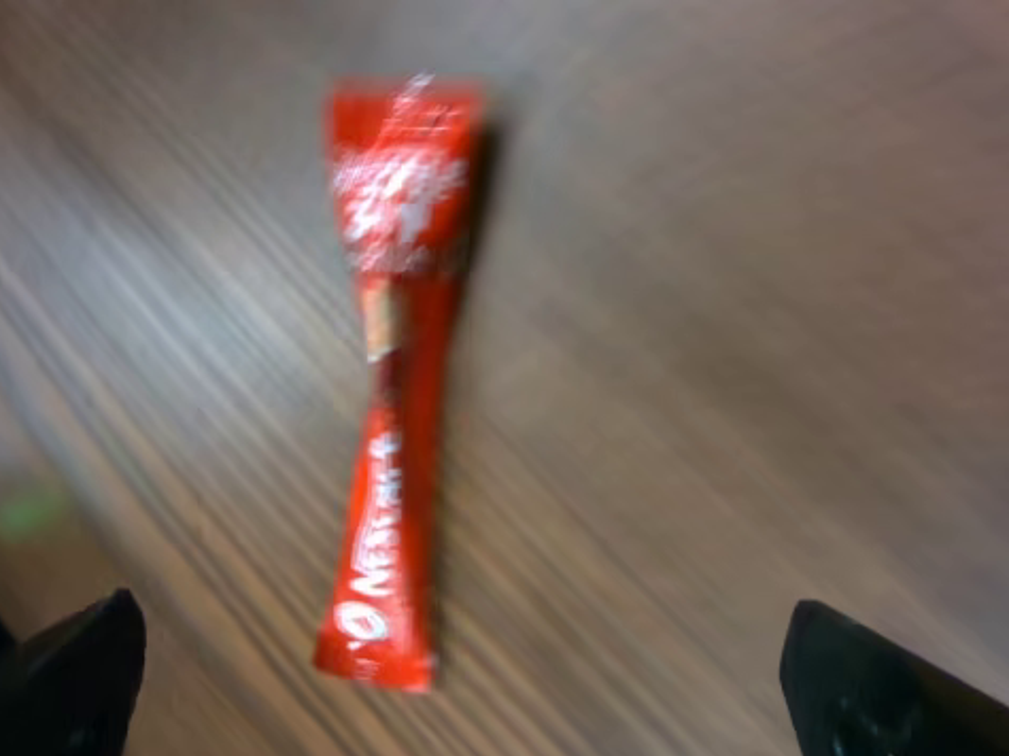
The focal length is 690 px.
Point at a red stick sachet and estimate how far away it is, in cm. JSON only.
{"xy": [406, 128], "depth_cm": 14.8}
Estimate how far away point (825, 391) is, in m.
0.139
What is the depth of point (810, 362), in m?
0.139
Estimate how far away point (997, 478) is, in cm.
13.0
